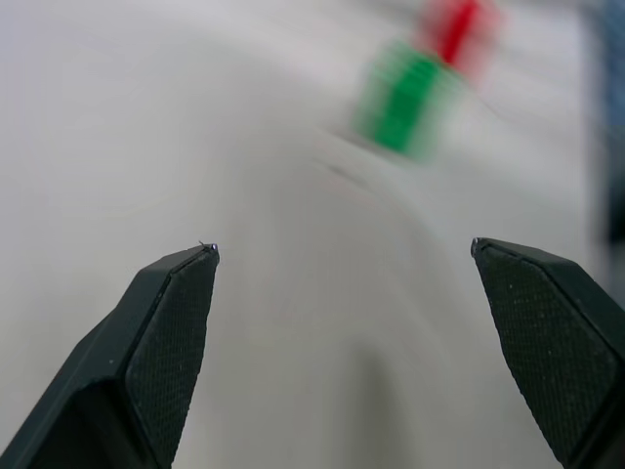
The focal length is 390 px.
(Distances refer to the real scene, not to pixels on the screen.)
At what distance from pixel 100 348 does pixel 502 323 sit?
3.22 inches

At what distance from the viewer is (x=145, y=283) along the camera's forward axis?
2.85 inches

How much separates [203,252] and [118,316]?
31mm

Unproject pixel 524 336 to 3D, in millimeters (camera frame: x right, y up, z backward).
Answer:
(44, -21, -78)

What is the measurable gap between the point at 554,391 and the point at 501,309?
0.02m

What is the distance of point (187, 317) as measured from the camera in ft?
0.26

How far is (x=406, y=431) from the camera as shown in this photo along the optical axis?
12.5cm

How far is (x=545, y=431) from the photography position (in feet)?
0.24

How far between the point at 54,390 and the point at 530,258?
8.7cm

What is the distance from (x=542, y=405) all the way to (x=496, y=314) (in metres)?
0.02

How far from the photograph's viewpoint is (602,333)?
0.06m

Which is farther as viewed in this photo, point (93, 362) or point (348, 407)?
point (348, 407)

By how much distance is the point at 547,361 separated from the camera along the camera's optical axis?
0.232 feet

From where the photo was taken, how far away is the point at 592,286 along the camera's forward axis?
6.9cm

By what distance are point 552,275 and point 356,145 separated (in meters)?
0.17

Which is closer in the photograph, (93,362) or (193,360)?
(93,362)

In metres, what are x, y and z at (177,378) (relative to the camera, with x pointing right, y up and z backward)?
(-0.025, -0.027, -0.072)

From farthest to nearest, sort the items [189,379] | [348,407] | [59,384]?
1. [348,407]
2. [189,379]
3. [59,384]

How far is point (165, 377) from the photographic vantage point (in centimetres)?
6.8

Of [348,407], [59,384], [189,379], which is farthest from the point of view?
[348,407]

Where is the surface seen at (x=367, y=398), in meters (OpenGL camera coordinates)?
(0.019, -0.057, -0.135)

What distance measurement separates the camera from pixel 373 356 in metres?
0.14
